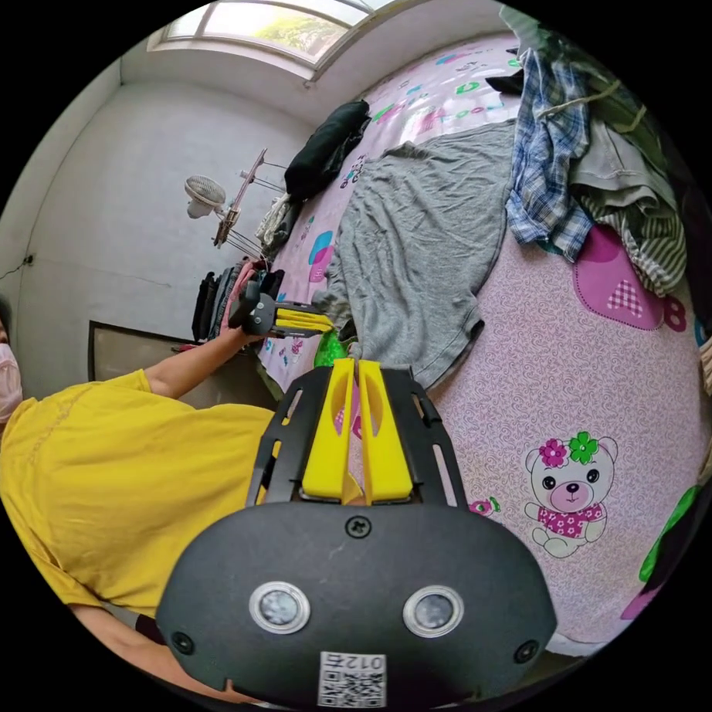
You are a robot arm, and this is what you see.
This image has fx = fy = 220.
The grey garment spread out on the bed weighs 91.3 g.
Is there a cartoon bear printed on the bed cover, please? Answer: Yes, there is.
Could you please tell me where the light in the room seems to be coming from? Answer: Daylight from the window
How far into the scene is the fan located at [201, 193], counting from the camera, in cm? Number only. Answer: 68.5
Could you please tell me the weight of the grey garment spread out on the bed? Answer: 91.3 g
Does the spot at pixel [526, 261] lie beyond 54 cm of the camera? Answer: no
From the camera, how far is the point located at [422, 243], in cm? Number only. Answer: 35.0
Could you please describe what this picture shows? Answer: A person in a yellow top and a face mask uses grippers with yellow fingers beside a bed with a pink patterned cover, where a grey garment is spread out near other clothes.
